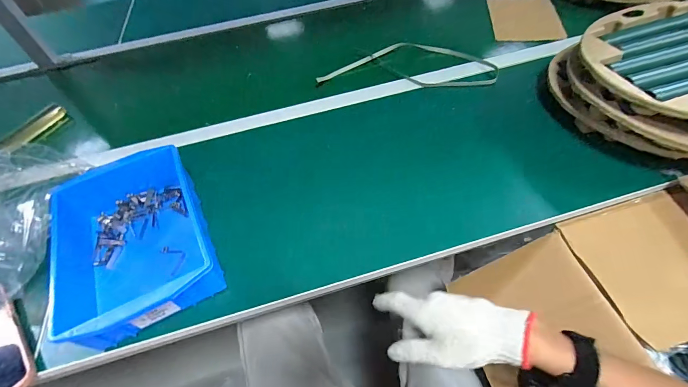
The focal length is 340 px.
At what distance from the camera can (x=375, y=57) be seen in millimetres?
742

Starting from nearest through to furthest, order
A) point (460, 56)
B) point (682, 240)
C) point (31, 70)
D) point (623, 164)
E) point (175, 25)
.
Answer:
point (682, 240)
point (623, 164)
point (460, 56)
point (31, 70)
point (175, 25)

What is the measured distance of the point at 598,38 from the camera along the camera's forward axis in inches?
20.70

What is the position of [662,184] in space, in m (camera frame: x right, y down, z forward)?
(0.470, -0.013, 0.495)

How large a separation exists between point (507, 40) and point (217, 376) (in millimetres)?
1221

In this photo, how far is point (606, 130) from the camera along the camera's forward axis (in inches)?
20.43

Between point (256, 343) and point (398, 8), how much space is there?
0.838 m

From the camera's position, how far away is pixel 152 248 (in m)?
0.486

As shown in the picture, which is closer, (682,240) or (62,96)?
(682,240)

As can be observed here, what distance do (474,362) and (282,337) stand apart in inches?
11.63

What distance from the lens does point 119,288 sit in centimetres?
45.4

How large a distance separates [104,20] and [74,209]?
1144 millimetres

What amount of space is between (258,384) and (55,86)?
35.74 inches

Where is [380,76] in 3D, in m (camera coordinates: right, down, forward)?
(0.079, -0.252, 0.718)

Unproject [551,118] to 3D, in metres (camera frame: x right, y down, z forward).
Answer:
(0.356, -0.129, 0.575)

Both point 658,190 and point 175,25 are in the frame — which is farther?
point 175,25

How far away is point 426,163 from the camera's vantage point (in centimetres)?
70.2

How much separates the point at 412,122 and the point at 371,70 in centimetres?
15.0

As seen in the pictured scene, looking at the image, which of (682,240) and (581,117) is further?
(581,117)

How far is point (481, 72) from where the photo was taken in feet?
2.189

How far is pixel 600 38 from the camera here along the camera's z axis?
1.753 ft

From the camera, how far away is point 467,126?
26.35 inches

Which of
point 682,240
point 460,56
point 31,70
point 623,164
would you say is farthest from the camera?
point 31,70
